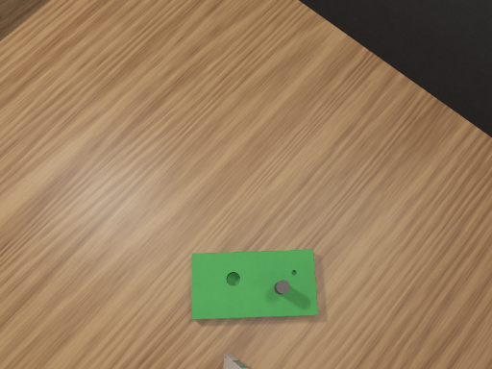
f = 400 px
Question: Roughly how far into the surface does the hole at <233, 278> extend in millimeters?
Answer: ~18 millimetres

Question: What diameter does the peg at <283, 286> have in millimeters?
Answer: ~15 millimetres

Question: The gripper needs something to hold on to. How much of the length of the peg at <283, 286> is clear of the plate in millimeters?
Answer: ~40 millimetres

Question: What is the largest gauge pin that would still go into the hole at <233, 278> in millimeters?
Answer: ~16 millimetres

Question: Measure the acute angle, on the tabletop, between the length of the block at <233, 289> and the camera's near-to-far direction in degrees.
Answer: ~89°

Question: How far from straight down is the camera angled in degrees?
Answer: ~16°

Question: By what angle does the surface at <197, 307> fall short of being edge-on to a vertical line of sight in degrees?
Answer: ~90°

